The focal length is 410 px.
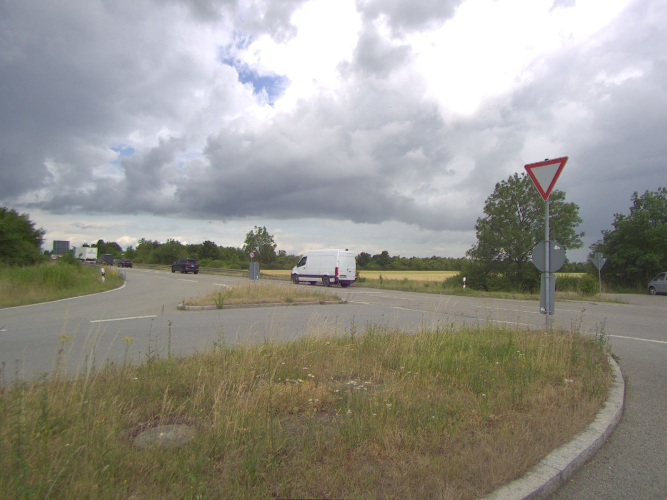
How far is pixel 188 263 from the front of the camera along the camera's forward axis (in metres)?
47.7

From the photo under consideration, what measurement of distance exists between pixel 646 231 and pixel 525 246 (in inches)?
681

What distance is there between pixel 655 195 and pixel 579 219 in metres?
15.9

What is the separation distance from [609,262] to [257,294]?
37.2m

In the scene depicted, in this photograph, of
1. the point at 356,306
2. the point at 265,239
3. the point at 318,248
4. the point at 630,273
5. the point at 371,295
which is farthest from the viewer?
the point at 265,239

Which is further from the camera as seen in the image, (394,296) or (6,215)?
(6,215)

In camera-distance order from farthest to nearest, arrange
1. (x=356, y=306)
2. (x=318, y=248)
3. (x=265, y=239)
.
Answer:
(x=265, y=239)
(x=318, y=248)
(x=356, y=306)

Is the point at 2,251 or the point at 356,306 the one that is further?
the point at 2,251

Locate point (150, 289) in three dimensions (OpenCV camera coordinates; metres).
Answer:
(-8.03, 1.67, 17.60)

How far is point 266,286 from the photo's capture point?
607 inches

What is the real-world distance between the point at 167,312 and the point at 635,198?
43176 mm

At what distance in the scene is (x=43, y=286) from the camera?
17770mm

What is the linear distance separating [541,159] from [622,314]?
29.0 ft

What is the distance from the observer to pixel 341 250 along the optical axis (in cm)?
2832

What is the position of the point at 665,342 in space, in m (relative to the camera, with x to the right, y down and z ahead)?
(6.31, 1.70, 8.14)

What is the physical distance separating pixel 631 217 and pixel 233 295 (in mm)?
39805

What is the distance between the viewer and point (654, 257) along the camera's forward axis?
133 feet

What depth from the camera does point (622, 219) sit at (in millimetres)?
38401

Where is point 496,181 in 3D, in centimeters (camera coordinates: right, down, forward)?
(1251, -506, 3237)

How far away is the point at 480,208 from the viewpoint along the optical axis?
31.9 m

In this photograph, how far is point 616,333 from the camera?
30.1ft

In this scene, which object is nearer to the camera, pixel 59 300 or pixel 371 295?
pixel 59 300

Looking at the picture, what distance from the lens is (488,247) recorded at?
30534 mm
